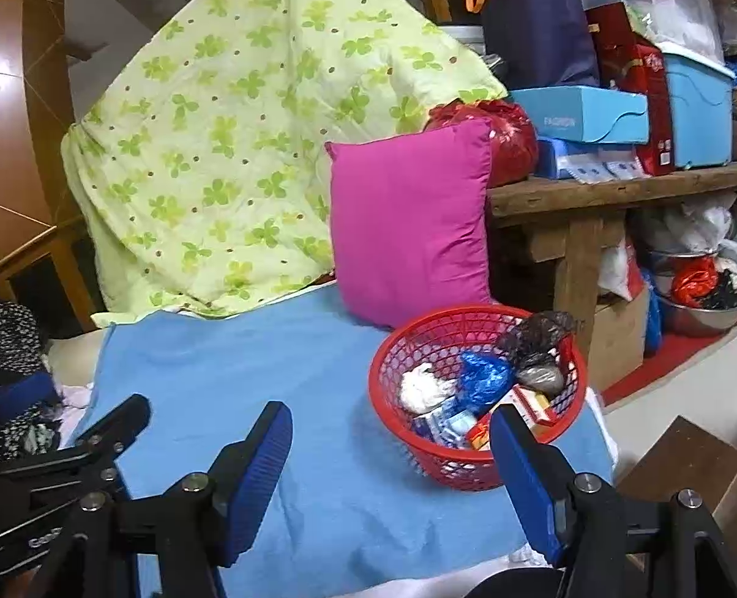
what is distance between the floral quilt at 234,121 and the point at 474,106
Use cm. Digits only.
83.4
Range to the floral quilt at 234,121 (cm)? Digits only.
108.8
Of the point at 338,494 and the point at 474,106, which has the smaller depth?
point at 338,494
